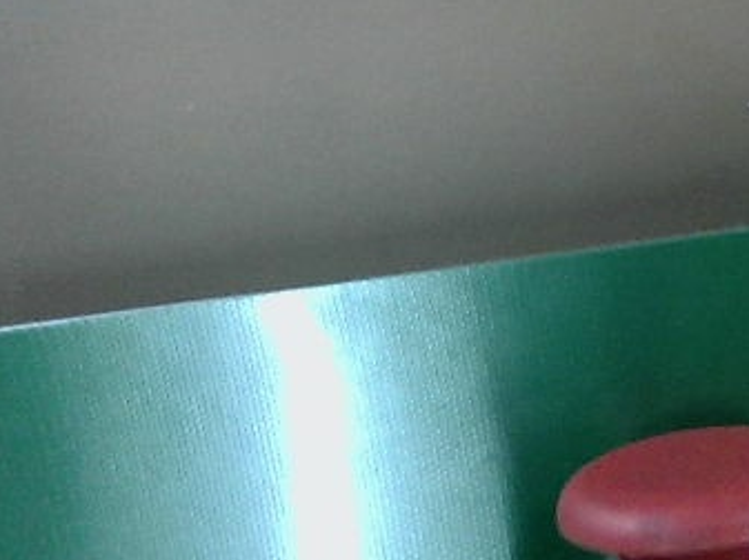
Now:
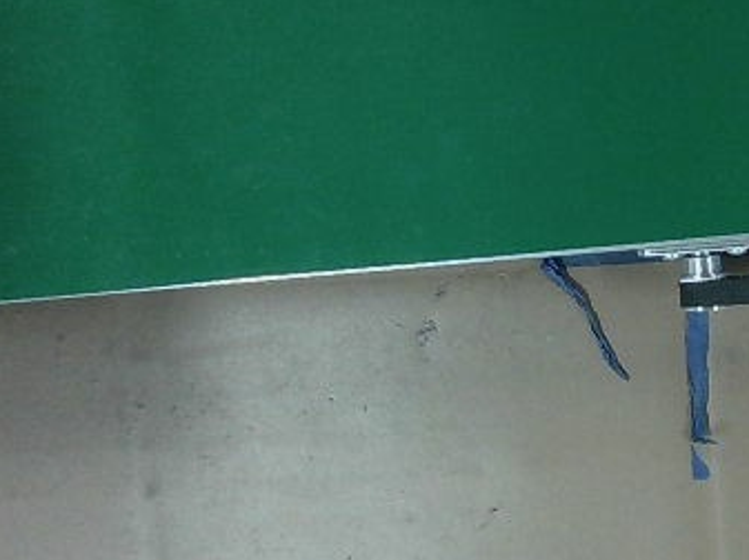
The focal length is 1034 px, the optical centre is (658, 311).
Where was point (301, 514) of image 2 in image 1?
out of view
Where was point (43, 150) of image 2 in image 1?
out of view
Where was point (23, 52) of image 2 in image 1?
out of view
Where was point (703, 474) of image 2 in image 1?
out of view
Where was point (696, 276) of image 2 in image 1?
out of view
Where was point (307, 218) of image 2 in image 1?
out of view
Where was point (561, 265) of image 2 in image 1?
out of view
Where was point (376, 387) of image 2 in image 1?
out of view
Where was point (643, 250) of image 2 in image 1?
out of view
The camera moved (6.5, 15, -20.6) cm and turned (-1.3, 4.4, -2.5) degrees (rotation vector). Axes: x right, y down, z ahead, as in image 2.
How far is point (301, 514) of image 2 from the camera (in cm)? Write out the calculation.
Match in image 1: out of view, so can't triangulate
Depth by eye ~ 45.9 cm
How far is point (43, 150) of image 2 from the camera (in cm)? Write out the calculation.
Match in image 1: out of view, so can't triangulate
Depth by eye ~ 37.7 cm
